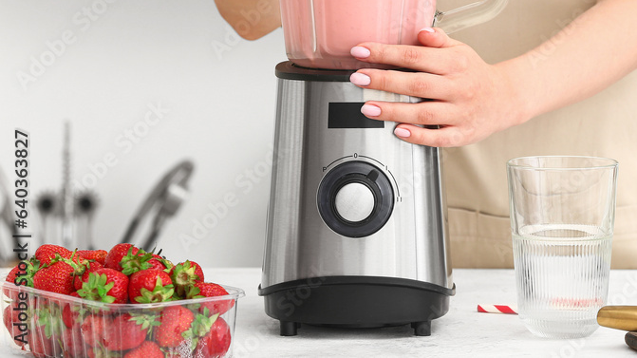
[request] What's nearer the camera in this picture, the glass of water at <561, 239> or the spot at <613, 58>?
[reply] Depth-wise, of the glass of water at <561, 239> and the spot at <613, 58>, the nearer is the glass of water at <561, 239>.
[request] For this image, determine the depth of the spot at <367, 49>.
[reply] From where the picture was taken, the spot at <367, 49> is about 99.1 cm away.
[request] Let me know the depth of the spot at <313, 38>.
[reply] The camera is separated from the spot at <313, 38> by 103.1 cm.
[request] How far is the spot at <466, 119> from me, looking through this camera?
[reply] Looking through the camera, the spot at <466, 119> is about 102.9 cm away.
